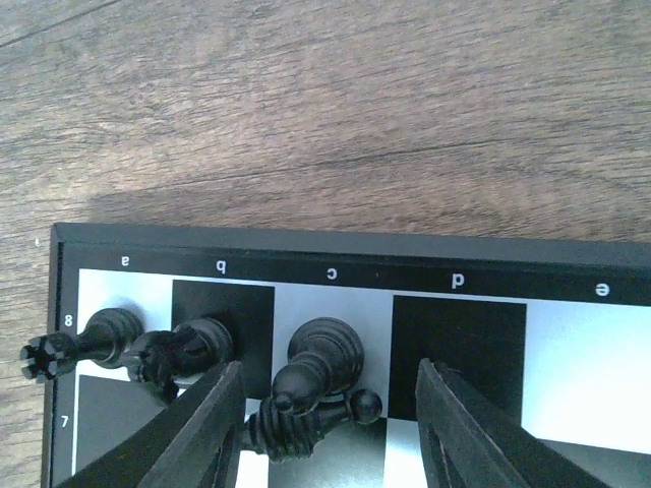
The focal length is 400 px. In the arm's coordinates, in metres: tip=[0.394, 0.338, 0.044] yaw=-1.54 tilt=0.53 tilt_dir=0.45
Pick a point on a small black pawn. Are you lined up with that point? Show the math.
Small black pawn: pixel (323, 366)
Spot straight below the gripper: (330, 387)
Gap right in the picture ≈ 0.002 m
Gap up in the picture ≈ 0.008 m
Picture right, in the arm's axes = (cos(yaw), sin(yaw)) = (cos(-1.54), sin(-1.54)) = (0.031, -1.000)
Picture up, in the arm's axes = (-sin(yaw), cos(yaw)) = (1.000, 0.031)
Move = gap right × picture right + gap up × picture up = 0.002 × (0.031, -1.000) + 0.008 × (1.000, 0.031) = (0.008, -0.002) m
New position = tip + move = (0.394, 0.338) + (0.008, -0.002) = (0.402, 0.336) m
Length of the move = √(0.008² + (-0.002)²) = 0.008 m
Lined up (within 0.02 m)? 0.008 < 0.02, so yes
